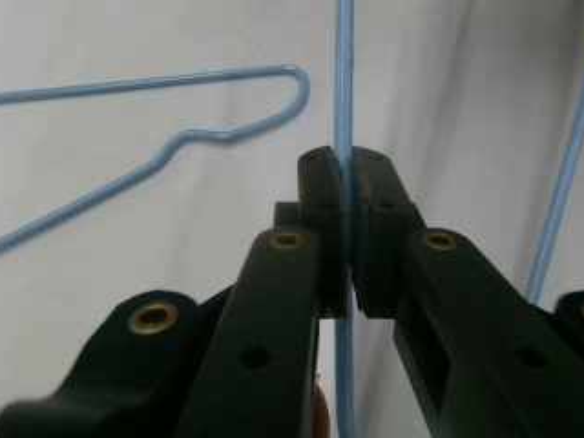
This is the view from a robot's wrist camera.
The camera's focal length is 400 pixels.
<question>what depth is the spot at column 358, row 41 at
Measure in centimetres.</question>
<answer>21.8 centimetres</answer>
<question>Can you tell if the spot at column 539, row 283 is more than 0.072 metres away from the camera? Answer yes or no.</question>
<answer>yes</answer>
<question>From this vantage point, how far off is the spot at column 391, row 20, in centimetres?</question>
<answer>22.2 centimetres</answer>
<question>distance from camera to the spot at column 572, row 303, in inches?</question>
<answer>2.5 inches</answer>
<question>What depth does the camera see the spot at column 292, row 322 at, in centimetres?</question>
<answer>6.0 centimetres</answer>
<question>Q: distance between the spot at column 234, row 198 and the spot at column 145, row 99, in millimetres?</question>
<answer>74 millimetres</answer>
